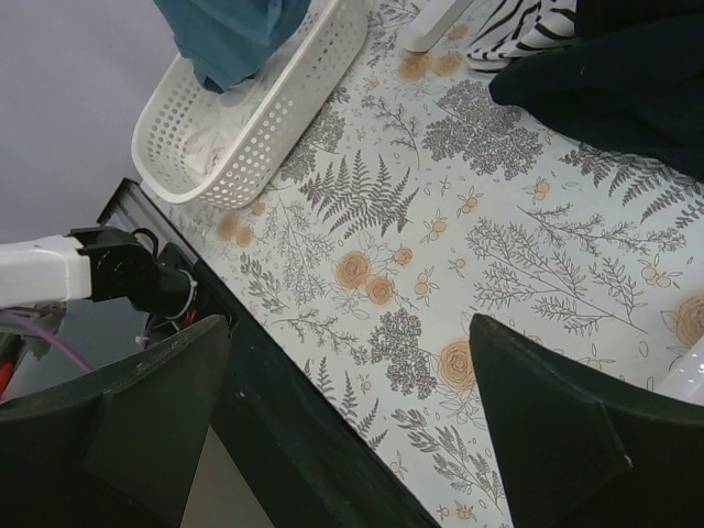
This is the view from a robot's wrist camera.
Give me the direct distance from point (147, 95) to point (398, 138).
A. 9 inches
B. 38 inches
C. 19 inches
-> C
Where along the depth axis is point (398, 138), counting from the camera?
A. 10 inches
B. 18 inches
C. 32 inches
-> B
Is point (454, 230) nearer to the point the photo was taken from than point (95, 68)?
A. No
B. Yes
-> B
